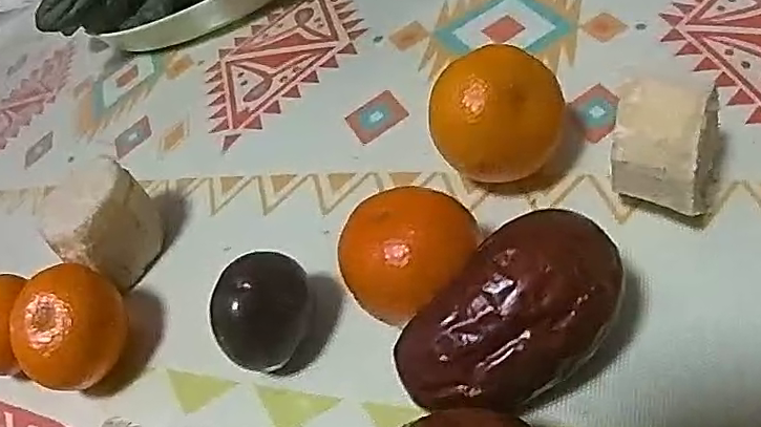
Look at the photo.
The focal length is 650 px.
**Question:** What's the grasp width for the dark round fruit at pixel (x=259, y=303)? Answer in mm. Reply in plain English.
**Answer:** Just about 24mm.

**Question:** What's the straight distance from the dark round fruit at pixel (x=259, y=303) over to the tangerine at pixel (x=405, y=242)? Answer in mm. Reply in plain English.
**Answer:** 38mm

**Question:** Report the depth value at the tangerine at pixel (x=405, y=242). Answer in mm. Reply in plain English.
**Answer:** About 136mm from the camera.

